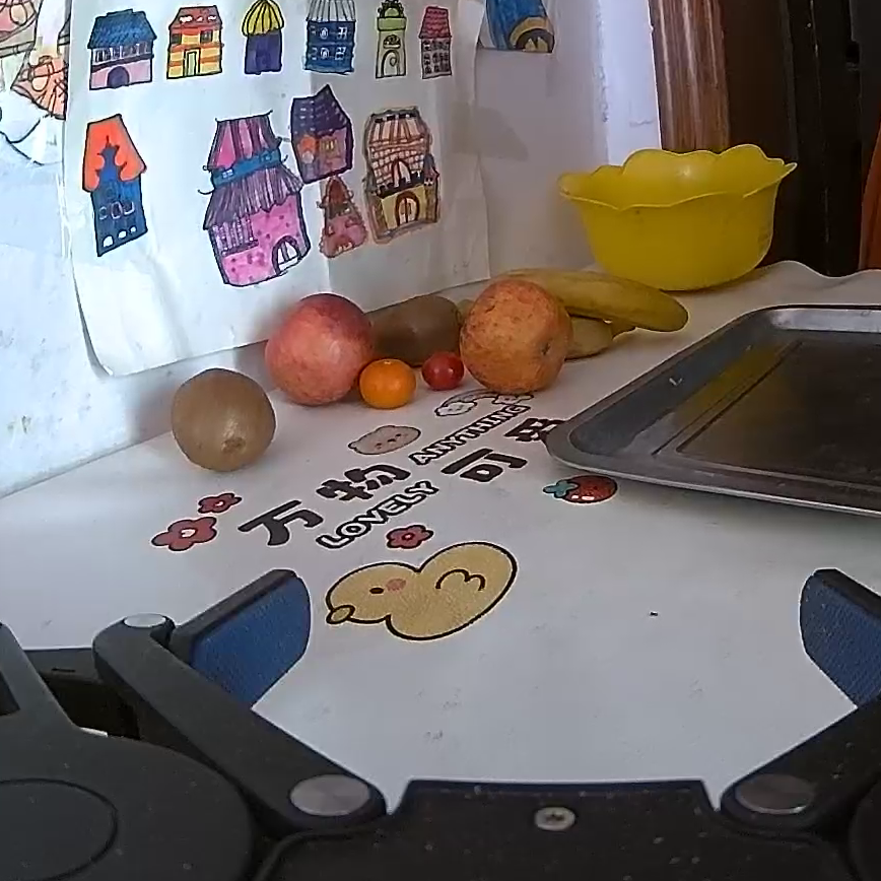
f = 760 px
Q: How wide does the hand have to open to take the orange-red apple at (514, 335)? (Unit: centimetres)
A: About 6.8 cm, judging by the image.
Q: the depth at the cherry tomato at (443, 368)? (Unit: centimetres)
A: Close to 46.8 cm.
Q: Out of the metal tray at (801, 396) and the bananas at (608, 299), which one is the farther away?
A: The bananas lies farther out.
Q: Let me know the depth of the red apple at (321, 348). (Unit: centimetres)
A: It's 43.4 cm away.
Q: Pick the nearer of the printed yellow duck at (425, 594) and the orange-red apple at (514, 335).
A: That's the printed yellow duck.
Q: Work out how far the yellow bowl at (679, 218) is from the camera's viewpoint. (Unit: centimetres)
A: Close to 60.0 cm.
